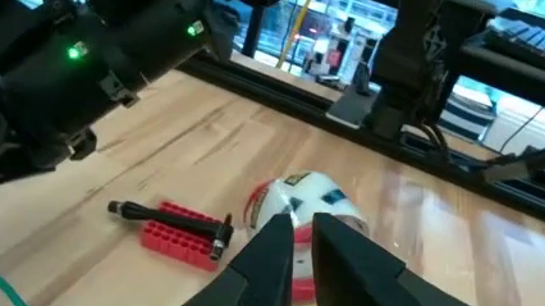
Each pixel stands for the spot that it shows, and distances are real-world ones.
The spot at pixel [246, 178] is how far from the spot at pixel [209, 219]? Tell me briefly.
About 4.1 inches apart.
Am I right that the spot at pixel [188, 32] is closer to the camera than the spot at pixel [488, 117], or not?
yes
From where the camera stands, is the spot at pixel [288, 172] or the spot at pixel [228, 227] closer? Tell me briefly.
Should be the spot at pixel [228, 227].
